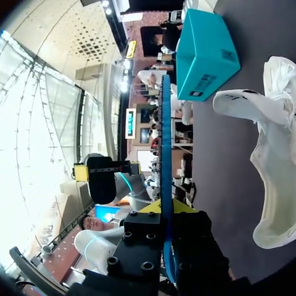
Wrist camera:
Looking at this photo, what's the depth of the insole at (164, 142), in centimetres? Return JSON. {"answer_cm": 8.5}
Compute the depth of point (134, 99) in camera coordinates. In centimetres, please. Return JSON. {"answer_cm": 654.8}
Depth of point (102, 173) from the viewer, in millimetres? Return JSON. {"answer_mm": 275}
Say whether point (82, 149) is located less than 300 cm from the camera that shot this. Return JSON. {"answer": false}
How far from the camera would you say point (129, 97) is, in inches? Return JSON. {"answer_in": 257.2}
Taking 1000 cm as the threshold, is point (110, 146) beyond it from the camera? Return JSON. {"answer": false}
